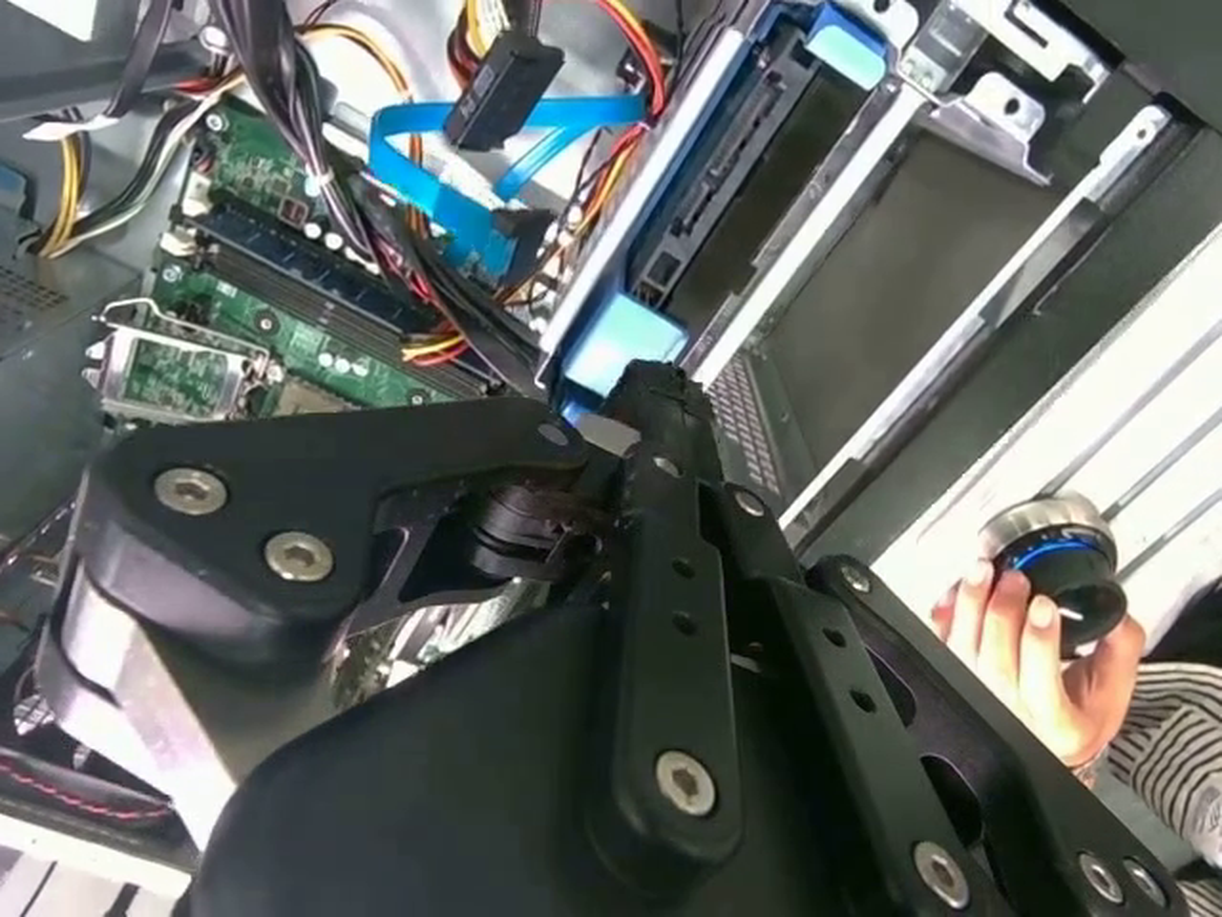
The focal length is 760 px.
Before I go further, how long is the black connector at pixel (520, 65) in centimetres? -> It's about 2.4 cm long.
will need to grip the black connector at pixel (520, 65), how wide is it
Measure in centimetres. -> Looks like 1.3 cm.
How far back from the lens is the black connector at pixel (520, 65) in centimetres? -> The camera is 13.7 cm from the black connector at pixel (520, 65).
